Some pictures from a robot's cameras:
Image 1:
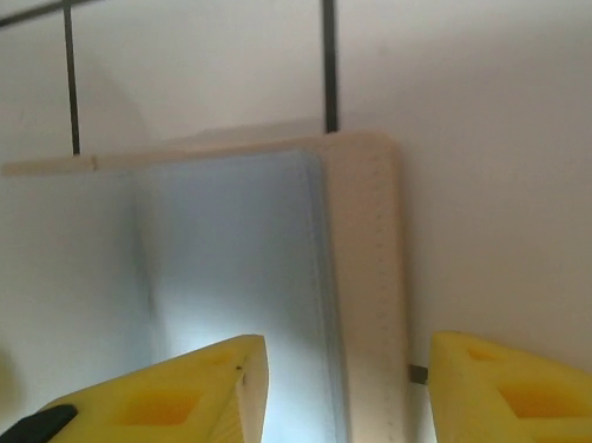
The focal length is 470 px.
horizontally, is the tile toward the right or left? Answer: left
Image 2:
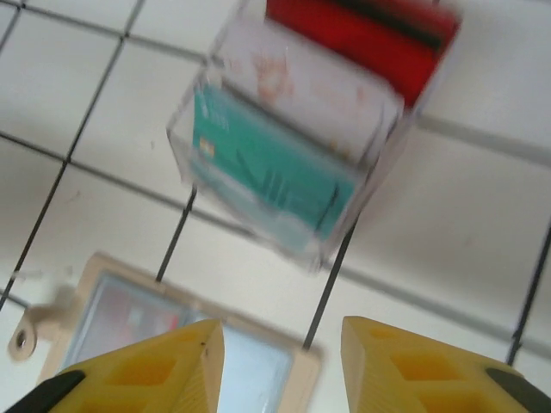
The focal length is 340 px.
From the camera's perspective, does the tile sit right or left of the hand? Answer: left
